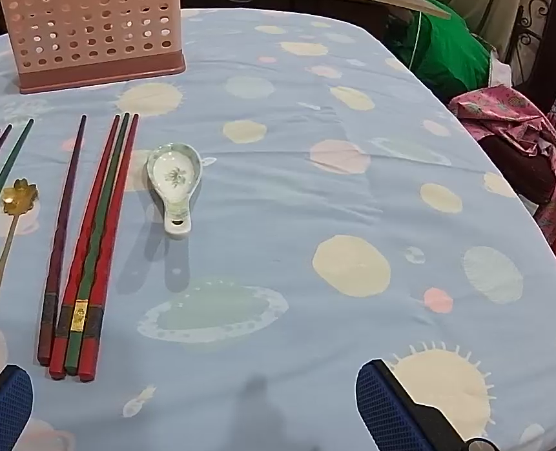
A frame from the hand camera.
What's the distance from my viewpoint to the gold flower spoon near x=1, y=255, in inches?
7.9 inches
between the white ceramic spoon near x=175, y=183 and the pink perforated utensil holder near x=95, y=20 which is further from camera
The pink perforated utensil holder
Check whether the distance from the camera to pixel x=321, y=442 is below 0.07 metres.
No
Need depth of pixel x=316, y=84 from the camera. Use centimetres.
40.1 centimetres
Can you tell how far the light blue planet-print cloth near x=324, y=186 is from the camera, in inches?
11.0 inches
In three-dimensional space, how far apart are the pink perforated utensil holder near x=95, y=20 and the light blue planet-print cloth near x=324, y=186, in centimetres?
27.2 centimetres
